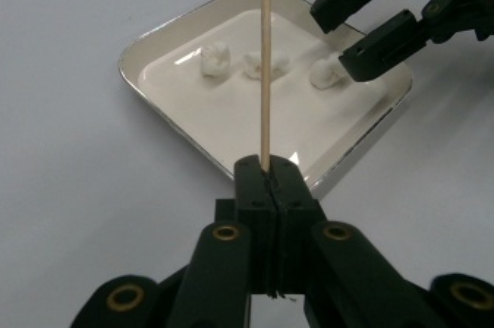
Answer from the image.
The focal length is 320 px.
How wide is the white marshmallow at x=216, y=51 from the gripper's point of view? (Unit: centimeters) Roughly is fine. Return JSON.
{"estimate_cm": 2}
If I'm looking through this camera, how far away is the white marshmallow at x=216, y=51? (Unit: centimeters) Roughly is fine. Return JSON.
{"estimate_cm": 20}
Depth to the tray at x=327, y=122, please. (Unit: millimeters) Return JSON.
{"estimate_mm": 202}
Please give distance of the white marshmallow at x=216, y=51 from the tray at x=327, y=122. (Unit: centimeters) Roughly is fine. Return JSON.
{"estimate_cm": 8}
